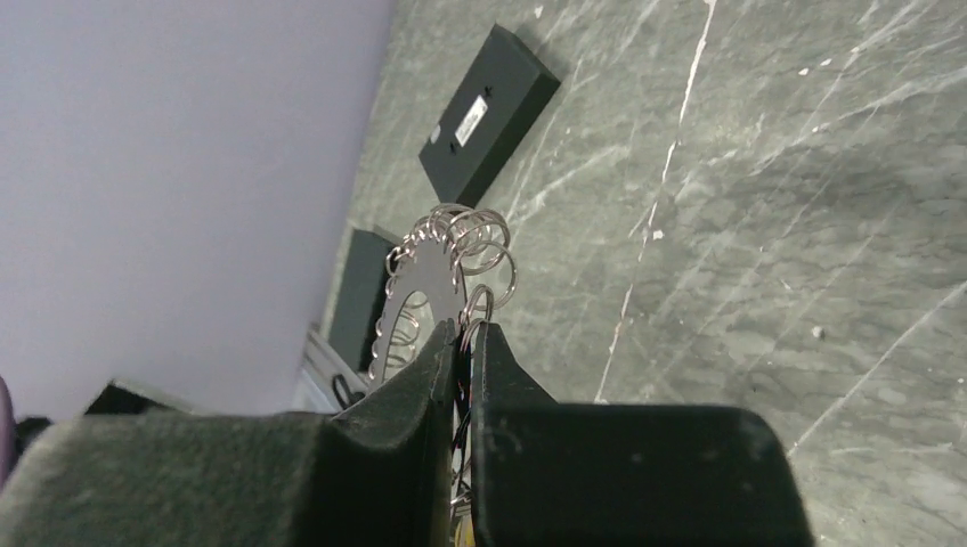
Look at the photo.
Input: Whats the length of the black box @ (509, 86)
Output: 6.3 inches
